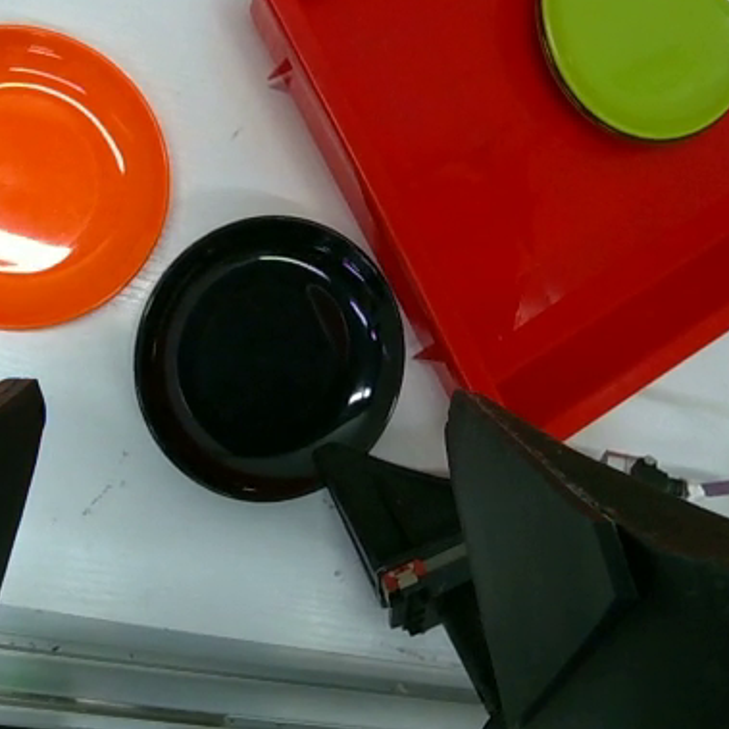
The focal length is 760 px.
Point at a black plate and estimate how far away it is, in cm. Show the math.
Pixel: (272, 352)
Edges: (269, 218), (269, 499)
Span in pixels = 499 - 218 = 281 px
Real span ≈ 14.8 cm
Distance = focal length × real span / span in pixels = 760 × 14.8 / 281 = 40.0 cm
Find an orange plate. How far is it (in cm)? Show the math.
Pixel: (14, 175)
Edges: (11, 25), (11, 327)
Span in pixels = 327 - 25 = 302 px
Real span ≈ 15.0 cm
Distance = focal length × real span / span in pixels = 760 × 15.0 / 302 = 37.7 cm
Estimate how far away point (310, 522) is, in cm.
42.2
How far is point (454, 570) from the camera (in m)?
0.342
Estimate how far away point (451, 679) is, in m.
0.444
